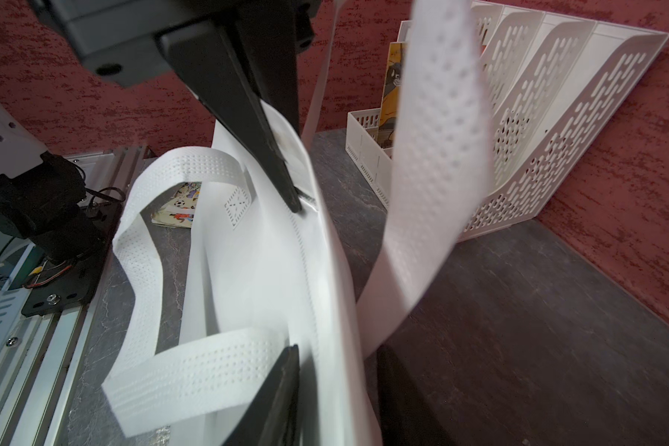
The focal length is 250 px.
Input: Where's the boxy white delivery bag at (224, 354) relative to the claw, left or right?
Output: left
